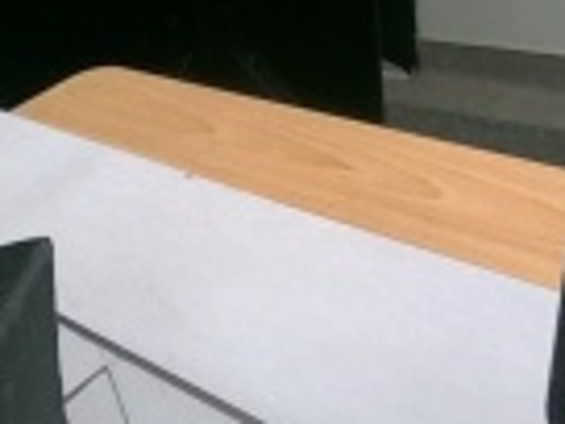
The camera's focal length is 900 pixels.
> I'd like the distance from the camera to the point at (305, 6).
around 1.208 metres
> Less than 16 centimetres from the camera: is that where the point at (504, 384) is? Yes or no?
no
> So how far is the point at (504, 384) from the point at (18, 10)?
around 0.670 metres
